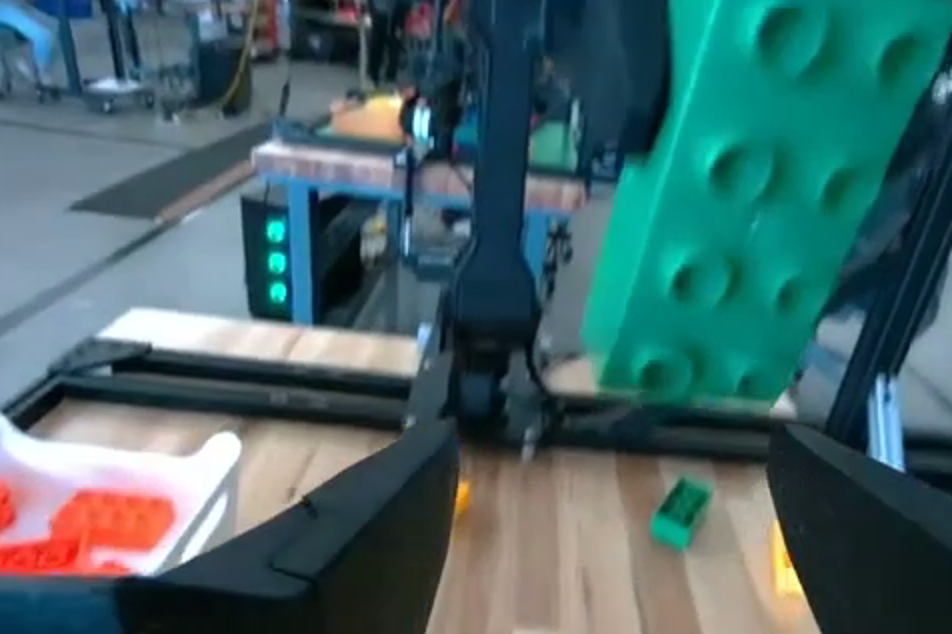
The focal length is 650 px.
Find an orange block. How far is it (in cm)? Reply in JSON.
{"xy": [119, 519], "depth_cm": 43.4}
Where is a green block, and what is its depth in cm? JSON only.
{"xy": [679, 515], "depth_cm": 52.6}
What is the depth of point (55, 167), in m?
3.783
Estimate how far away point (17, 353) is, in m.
2.135
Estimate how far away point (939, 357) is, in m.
2.955
